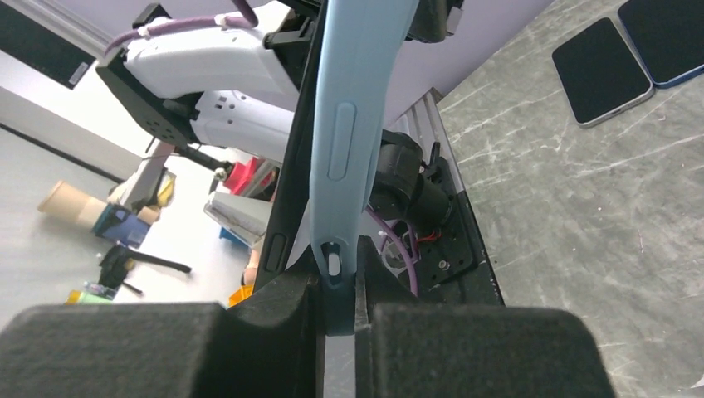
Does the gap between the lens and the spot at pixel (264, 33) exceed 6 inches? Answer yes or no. Yes
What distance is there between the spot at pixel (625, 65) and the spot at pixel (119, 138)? 330.0 centimeters
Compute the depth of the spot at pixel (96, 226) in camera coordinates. 244.1 centimeters
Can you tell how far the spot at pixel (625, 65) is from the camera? 37.2 centimeters
